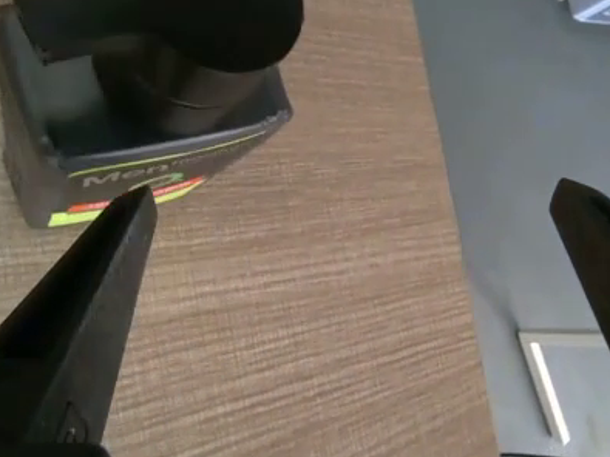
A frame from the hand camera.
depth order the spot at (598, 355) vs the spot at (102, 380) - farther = the spot at (598, 355)
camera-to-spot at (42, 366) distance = 7cm
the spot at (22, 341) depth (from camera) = 8cm
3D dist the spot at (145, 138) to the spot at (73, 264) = 3cm
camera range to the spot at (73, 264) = 9cm
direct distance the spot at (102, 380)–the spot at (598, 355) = 193cm
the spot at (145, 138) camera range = 11cm
